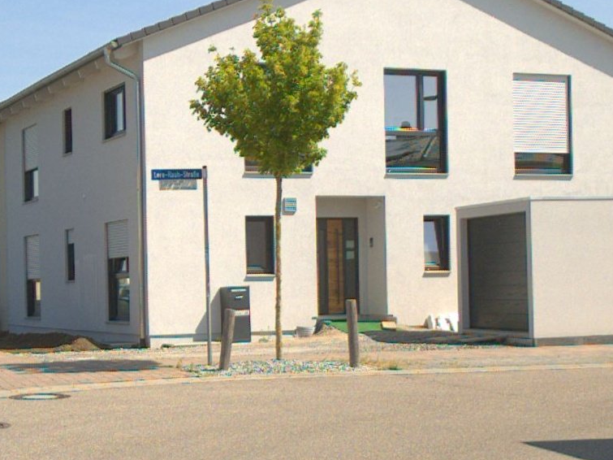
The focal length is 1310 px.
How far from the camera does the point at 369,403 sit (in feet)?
50.4

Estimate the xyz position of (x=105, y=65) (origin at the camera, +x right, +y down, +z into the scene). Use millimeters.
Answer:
(-4313, -3384, 28098)

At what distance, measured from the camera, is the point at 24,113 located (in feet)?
116

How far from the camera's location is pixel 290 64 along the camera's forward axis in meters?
19.0

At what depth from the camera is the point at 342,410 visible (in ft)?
47.8

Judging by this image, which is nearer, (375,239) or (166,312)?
(166,312)

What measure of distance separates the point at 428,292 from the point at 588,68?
6516 millimetres

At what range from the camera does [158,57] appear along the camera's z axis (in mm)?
26971

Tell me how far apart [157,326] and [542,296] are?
25.0ft

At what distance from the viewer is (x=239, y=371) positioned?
18989 mm

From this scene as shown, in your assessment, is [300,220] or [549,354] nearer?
[549,354]

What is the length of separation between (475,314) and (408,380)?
9.61 meters

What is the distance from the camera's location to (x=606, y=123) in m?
31.9

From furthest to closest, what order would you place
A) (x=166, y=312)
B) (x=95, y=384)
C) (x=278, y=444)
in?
(x=166, y=312), (x=95, y=384), (x=278, y=444)

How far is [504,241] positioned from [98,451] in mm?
15968

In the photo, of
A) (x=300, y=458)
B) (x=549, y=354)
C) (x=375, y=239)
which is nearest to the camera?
(x=300, y=458)

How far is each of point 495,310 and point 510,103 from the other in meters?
6.19

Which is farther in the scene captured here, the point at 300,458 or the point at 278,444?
the point at 278,444

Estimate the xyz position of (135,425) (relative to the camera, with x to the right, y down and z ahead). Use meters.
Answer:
(-1.72, 1.89, 13.16)

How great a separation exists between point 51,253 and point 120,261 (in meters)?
4.53

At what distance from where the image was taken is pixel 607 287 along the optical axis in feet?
82.6

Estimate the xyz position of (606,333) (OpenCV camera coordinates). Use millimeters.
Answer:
(5506, 1837, 25101)

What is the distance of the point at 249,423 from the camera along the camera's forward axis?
44.1 feet
